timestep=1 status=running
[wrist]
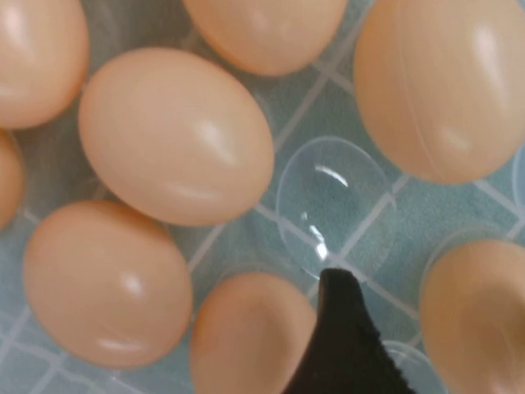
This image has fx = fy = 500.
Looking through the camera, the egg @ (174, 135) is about 120 mm away.
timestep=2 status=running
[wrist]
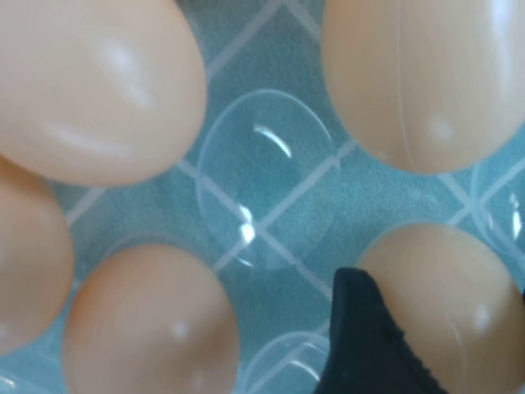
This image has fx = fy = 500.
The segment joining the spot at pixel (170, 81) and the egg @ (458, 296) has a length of 77 mm.
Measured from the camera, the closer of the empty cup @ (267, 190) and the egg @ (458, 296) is the egg.
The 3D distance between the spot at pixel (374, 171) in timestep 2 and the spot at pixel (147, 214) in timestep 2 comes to 65 mm.
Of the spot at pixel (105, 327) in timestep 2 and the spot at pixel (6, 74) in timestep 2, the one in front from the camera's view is the spot at pixel (6, 74) in timestep 2.
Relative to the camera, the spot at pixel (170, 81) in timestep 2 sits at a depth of 94 mm.
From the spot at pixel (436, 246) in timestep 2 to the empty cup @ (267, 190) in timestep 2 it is 47 mm.
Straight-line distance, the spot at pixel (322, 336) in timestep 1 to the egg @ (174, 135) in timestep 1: 62 mm.
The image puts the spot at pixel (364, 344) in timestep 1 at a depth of 79 mm.
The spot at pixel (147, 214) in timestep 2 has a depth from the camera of 140 mm.
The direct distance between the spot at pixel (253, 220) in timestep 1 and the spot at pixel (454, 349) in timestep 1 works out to 73 mm.
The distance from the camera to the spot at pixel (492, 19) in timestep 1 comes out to 110 mm.
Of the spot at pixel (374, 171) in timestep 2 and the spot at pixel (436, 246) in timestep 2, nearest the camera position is the spot at pixel (436, 246) in timestep 2.
